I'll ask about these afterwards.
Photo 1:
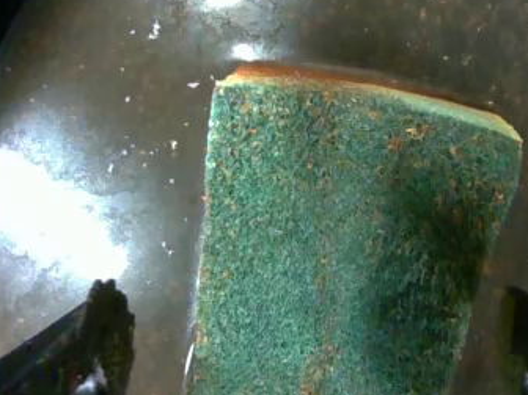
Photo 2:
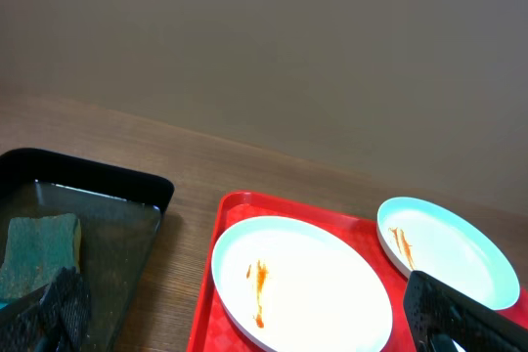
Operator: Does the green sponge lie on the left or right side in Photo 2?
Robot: left
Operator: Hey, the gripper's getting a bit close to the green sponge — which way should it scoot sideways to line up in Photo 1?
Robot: right
